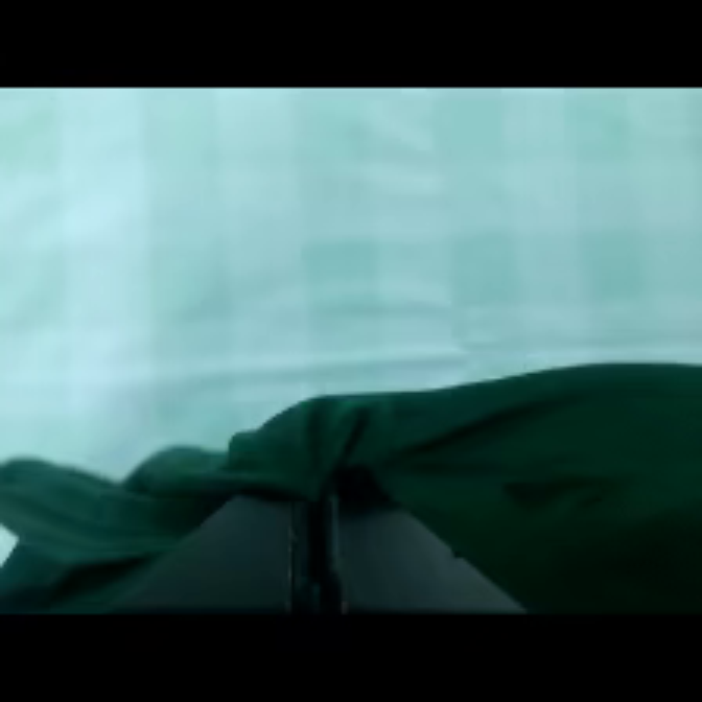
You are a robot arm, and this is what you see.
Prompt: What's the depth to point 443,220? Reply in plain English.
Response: The camera is 38.5 cm from point 443,220.

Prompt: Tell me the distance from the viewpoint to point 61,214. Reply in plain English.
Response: Point 61,214 sits about 35.4 cm away.

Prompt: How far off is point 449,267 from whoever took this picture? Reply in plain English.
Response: Point 449,267 sits about 38.4 cm away.

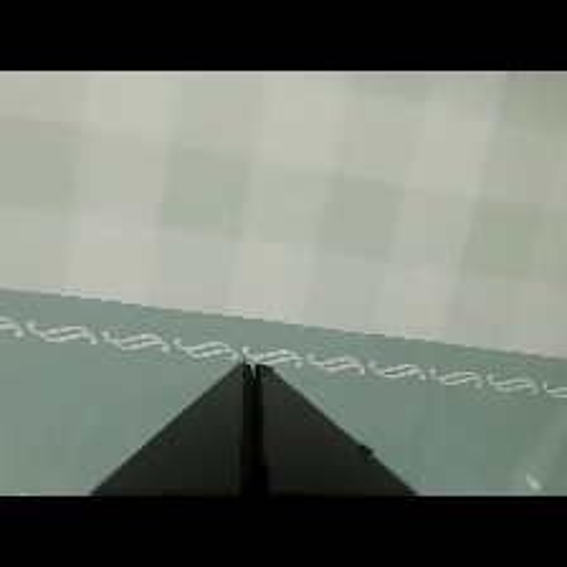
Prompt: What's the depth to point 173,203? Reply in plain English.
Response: The camera is 28.5 cm from point 173,203.

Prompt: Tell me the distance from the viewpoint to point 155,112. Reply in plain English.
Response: Point 155,112 sits about 27.4 cm away.

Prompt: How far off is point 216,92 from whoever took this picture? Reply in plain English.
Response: Point 216,92 sits about 27.6 cm away.

